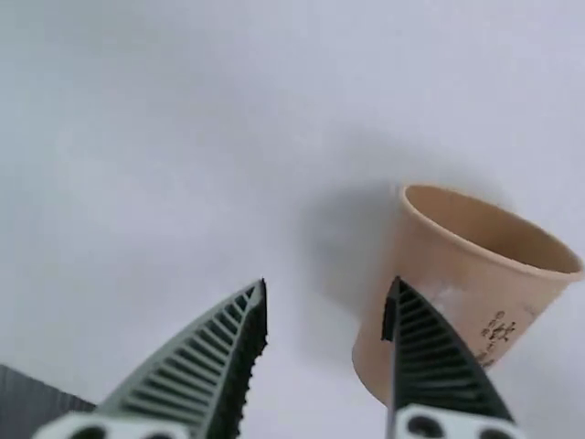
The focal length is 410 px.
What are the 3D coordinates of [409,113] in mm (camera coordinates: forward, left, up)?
(178, -54, 43)

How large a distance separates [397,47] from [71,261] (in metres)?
0.188

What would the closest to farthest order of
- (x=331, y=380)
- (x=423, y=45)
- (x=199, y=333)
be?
(x=199, y=333) → (x=423, y=45) → (x=331, y=380)

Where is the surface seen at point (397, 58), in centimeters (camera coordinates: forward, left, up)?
(17.0, -4.7, 6.3)

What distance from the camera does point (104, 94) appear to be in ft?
0.609

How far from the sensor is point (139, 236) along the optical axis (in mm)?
209

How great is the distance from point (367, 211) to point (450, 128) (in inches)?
1.98

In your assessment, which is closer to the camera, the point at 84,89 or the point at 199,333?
the point at 199,333

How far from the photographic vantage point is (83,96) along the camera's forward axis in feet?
0.615

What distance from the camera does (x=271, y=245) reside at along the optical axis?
0.205m

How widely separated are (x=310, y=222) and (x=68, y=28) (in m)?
0.136

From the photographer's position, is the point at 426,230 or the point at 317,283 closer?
the point at 426,230

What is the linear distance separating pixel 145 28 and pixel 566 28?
0.550 ft

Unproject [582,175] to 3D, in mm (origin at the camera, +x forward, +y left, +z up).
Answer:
(179, -129, 17)

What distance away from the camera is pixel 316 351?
0.226 meters

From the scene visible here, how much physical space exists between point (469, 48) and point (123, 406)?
17.1 cm

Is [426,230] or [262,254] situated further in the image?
[262,254]

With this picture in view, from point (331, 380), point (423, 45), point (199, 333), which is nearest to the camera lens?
point (199, 333)

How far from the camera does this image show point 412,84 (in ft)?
0.569

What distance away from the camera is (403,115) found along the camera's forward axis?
17.8 centimetres

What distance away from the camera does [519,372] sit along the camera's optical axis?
0.217 meters

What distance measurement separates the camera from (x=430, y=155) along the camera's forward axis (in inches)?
7.21

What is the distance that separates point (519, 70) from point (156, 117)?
154 millimetres
